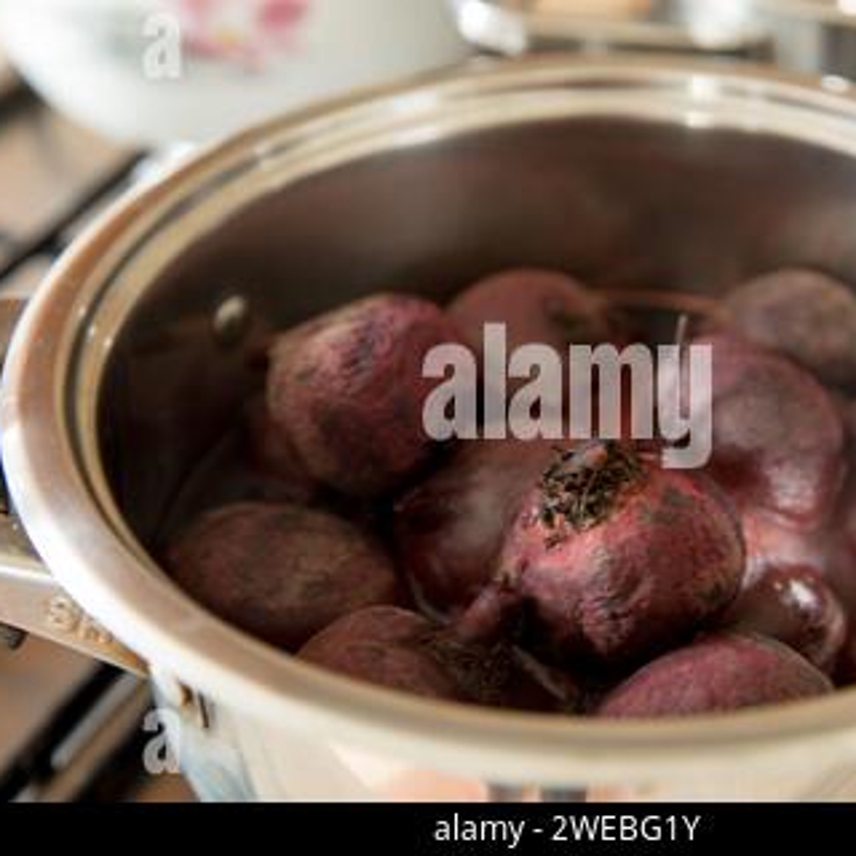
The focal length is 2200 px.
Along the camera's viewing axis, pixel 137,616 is 19.1 inches out.
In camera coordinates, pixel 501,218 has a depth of 27.6 inches.
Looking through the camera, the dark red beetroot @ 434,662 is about 21.2 inches away.
